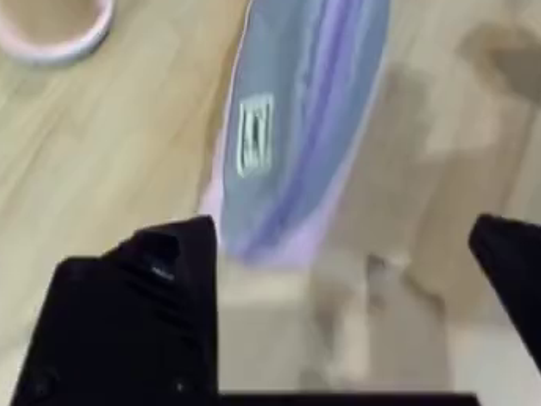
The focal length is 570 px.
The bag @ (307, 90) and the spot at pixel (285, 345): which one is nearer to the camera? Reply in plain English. The bag @ (307, 90) is closer.
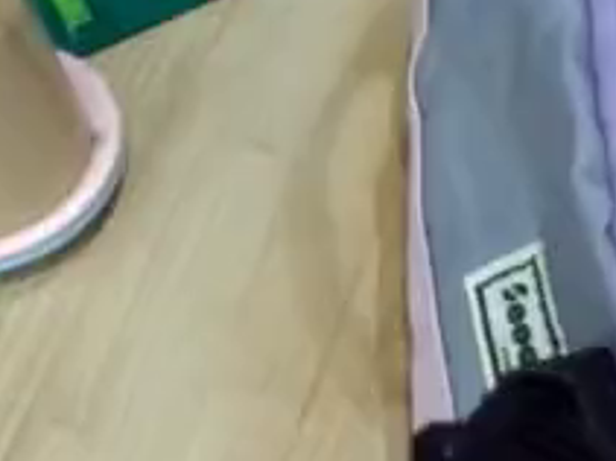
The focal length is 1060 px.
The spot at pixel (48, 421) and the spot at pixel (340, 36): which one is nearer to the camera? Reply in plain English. The spot at pixel (48, 421) is closer.
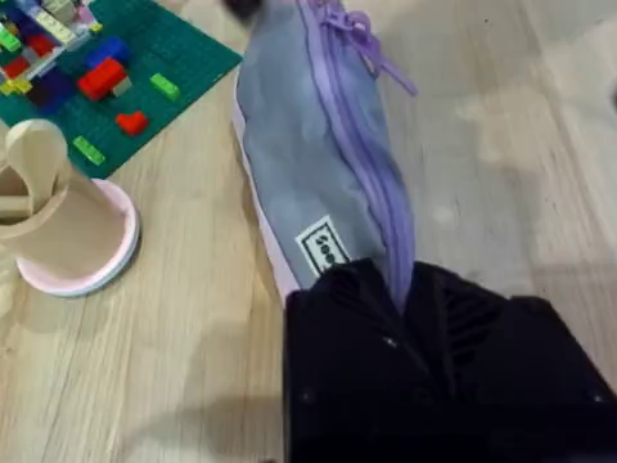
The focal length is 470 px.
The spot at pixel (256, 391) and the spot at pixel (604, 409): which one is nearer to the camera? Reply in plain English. The spot at pixel (604, 409) is closer.
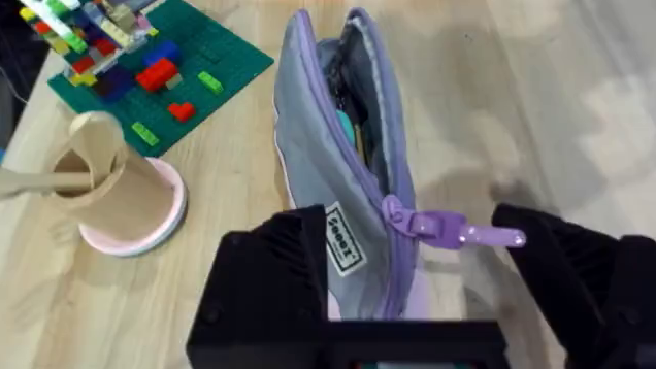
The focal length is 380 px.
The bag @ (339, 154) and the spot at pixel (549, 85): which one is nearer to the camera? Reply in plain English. The bag @ (339, 154) is closer.
